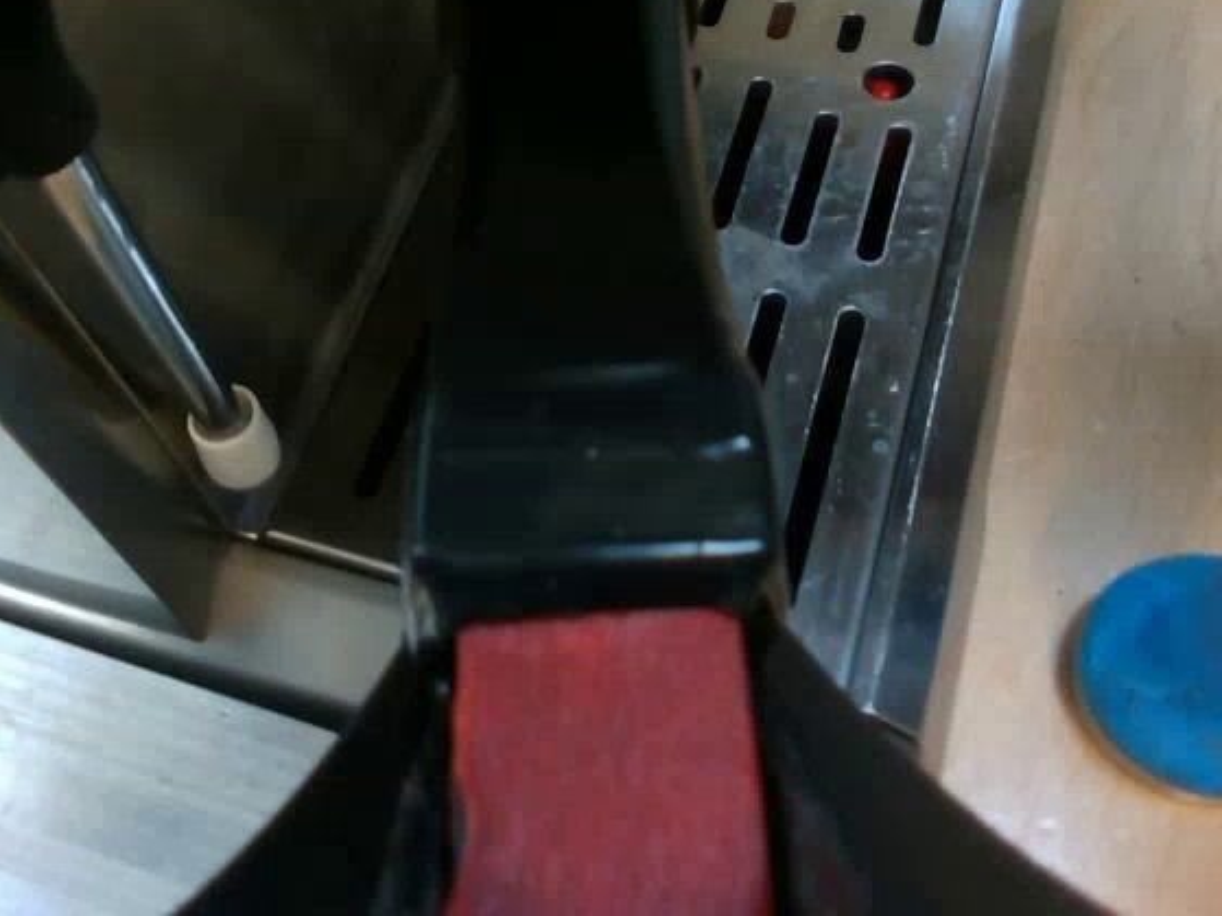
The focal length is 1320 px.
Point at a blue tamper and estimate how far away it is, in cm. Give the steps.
Pixel: (1157, 672)
Opposite edges: (1140, 565), (1140, 783)
Size in pixels = 783 - 565 = 218 px
True size ≈ 4.5 cm
Distance = focal length · true size / size in pixels = 1320 · 4.5 / 218 = 27.2 cm
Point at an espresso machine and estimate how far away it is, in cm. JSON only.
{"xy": [261, 86], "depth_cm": 21.6}
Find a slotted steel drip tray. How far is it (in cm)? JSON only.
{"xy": [917, 304], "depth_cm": 26.5}
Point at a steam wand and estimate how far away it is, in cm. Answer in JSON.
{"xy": [154, 304], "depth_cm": 18.1}
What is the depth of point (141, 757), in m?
0.232
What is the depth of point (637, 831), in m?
0.081
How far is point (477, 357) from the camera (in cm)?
9.5
